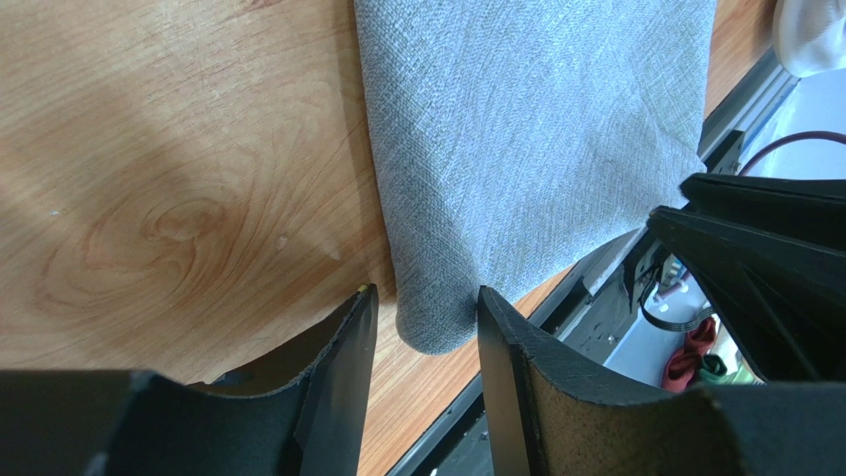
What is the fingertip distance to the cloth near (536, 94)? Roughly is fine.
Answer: 9cm
